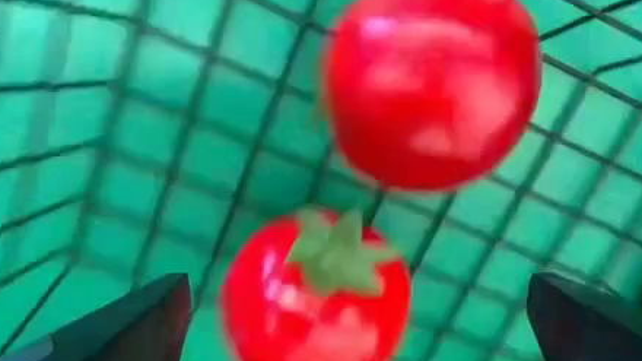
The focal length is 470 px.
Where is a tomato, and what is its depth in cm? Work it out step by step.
Pixel: (431, 81)
Edges: (323, 76), (540, 76)
Size in the image = 540 - 323 = 217 px
Actual size ≈ 6.5 cm
Distance = focal length × actual size / size in the image = 470 × 6.5 / 217 = 14.1 cm
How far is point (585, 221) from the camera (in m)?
0.23
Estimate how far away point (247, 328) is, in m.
0.16
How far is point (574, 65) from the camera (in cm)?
20.8
